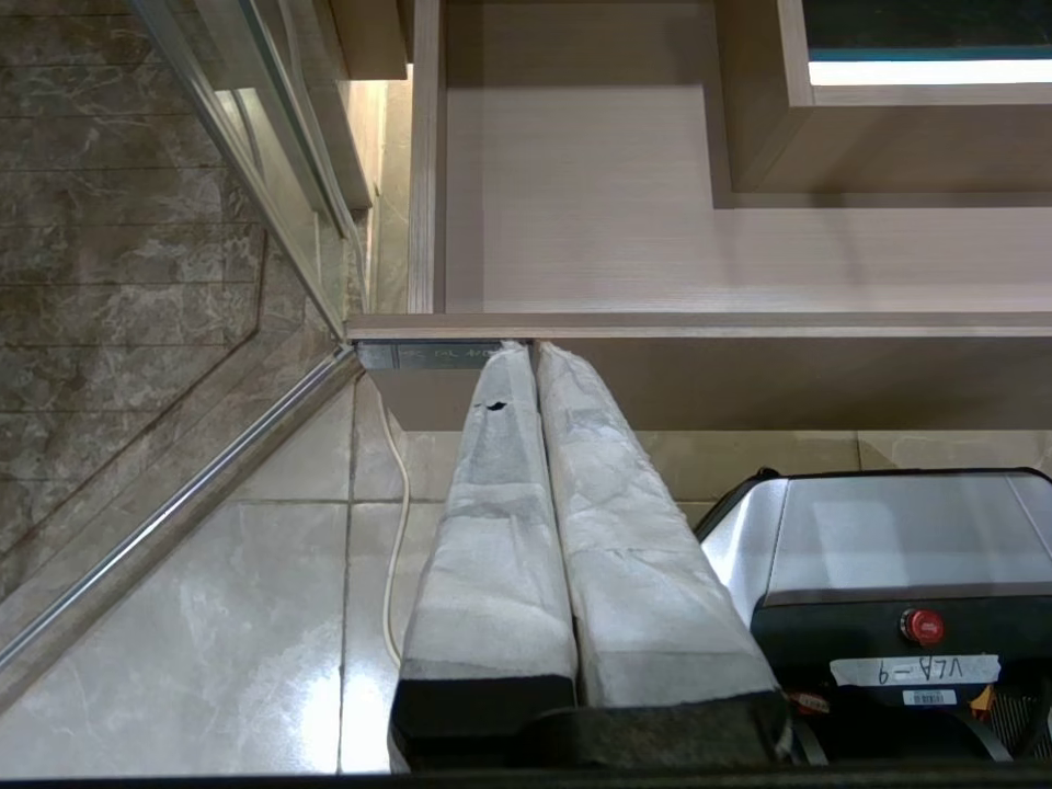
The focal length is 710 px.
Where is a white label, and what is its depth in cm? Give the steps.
Pixel: (930, 670)
Edges: (832, 673), (999, 668)
Apparent size = √((999 − 832)² + (673 − 668)²) = 167 px
True size ≈ 12.6 cm
Depth = focal length × true size / apparent size = 710 × 12.6 / 167 = 53.6 cm
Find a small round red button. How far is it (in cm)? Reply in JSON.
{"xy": [921, 622], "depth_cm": 53.6}
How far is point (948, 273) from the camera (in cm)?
59.5
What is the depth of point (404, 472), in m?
0.819
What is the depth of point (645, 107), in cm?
63.0
